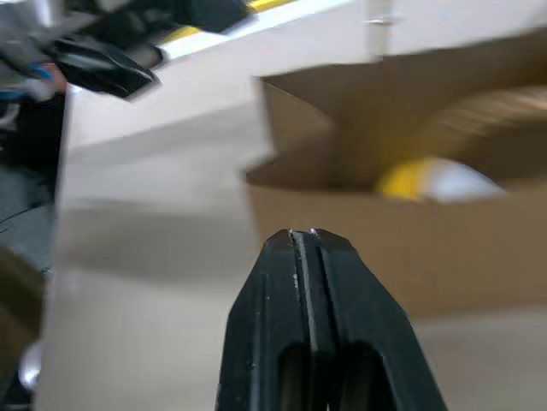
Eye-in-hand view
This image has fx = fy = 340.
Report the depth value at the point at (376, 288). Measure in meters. 0.064 meters
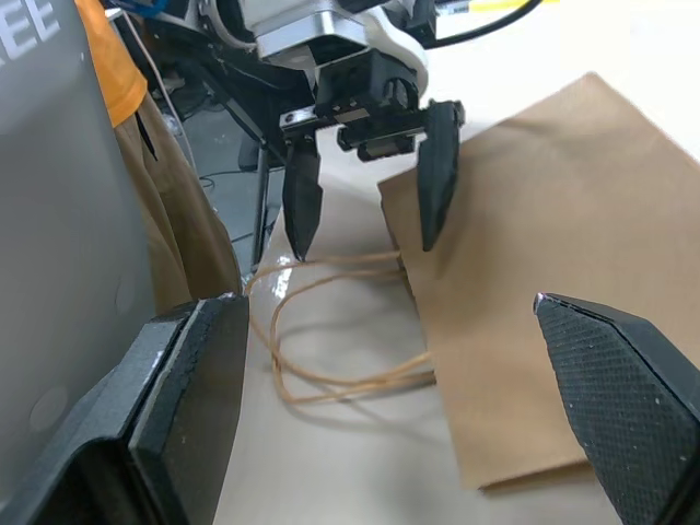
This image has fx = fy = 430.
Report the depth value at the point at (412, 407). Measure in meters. 0.202 meters
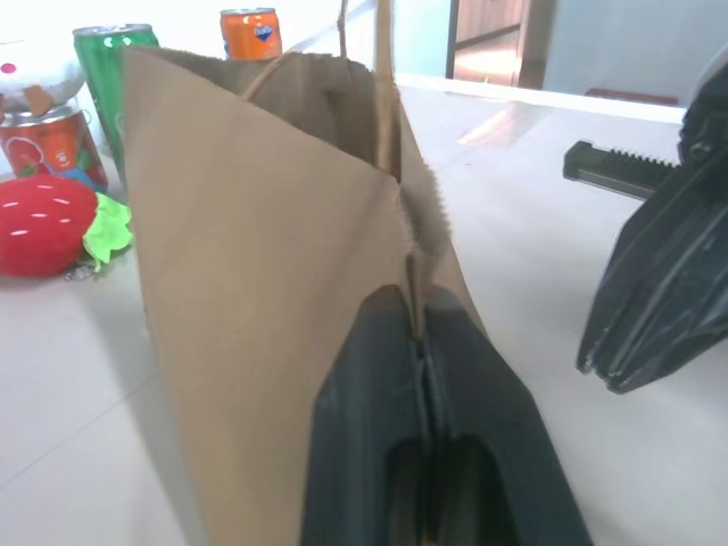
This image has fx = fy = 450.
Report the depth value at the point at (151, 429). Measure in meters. 0.206 meters
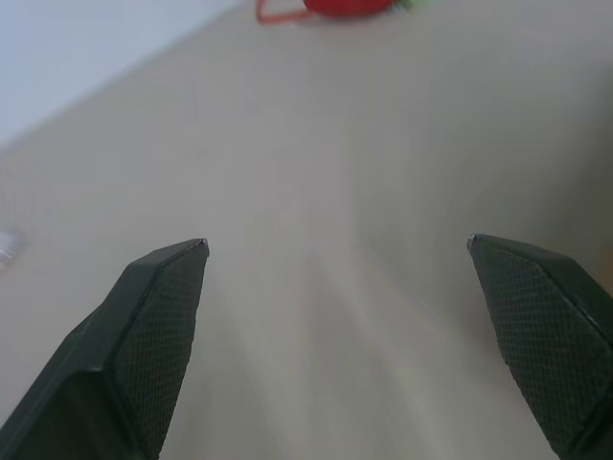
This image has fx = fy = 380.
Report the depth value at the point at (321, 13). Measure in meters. 0.381 meters
